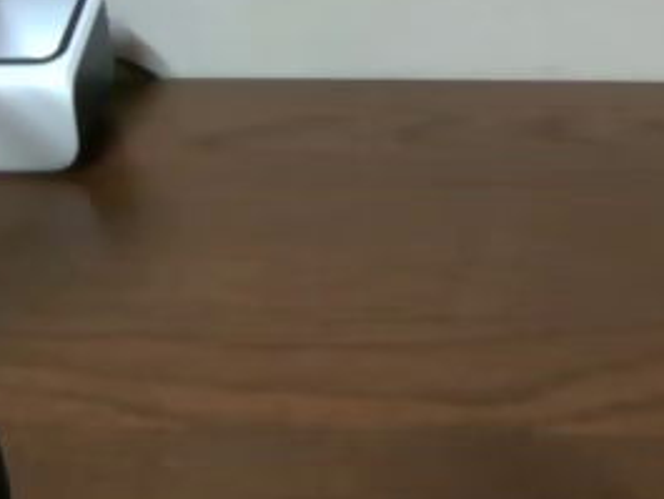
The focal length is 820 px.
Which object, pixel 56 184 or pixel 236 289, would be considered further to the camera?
pixel 56 184

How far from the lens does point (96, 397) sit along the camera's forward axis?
1.136 feet

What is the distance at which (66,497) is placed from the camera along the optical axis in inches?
12.02

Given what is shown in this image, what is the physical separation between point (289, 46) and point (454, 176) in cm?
18.6

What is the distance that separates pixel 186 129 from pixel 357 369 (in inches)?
10.20

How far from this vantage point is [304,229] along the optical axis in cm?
44.1

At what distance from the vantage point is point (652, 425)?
12.31 inches

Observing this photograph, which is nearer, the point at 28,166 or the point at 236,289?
the point at 236,289

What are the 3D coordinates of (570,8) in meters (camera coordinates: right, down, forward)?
(0.168, -0.170, 0.551)

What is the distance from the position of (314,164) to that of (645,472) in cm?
27.4

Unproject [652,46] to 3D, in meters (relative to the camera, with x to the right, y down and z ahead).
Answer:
(0.231, -0.146, 0.559)

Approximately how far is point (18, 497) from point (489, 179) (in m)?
0.29

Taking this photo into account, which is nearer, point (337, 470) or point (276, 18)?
point (337, 470)

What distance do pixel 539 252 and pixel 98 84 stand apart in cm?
30.9

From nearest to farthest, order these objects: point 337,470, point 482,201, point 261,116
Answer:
point 337,470
point 482,201
point 261,116

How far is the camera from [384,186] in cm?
47.2

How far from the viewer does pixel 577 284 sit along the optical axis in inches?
15.27

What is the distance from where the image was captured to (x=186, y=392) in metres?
0.35

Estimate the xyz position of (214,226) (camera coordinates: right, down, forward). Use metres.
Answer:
(-0.063, -0.013, 0.448)

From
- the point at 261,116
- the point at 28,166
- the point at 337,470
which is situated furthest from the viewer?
the point at 261,116

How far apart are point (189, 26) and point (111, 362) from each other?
31.1 cm

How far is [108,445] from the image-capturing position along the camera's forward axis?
32.4cm

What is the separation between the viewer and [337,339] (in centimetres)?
36.6
